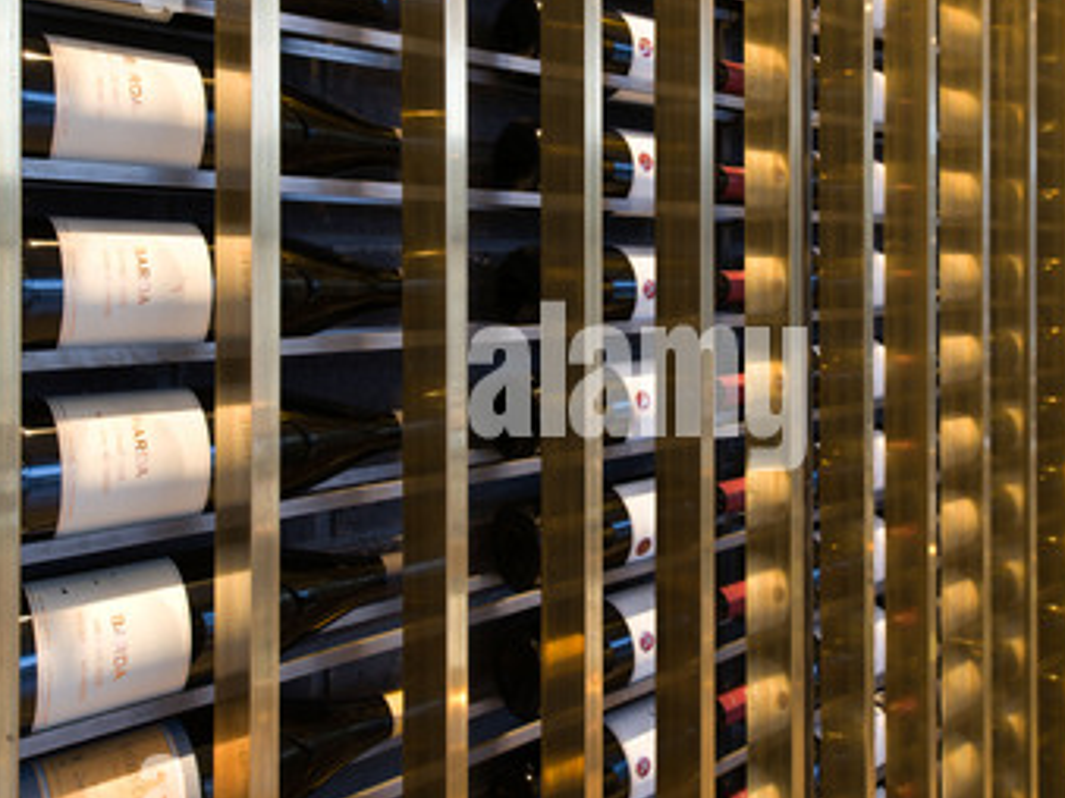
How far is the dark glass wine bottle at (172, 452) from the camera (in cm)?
64.6
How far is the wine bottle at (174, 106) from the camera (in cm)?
64.4
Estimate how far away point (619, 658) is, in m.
0.942
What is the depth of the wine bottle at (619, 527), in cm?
94.6
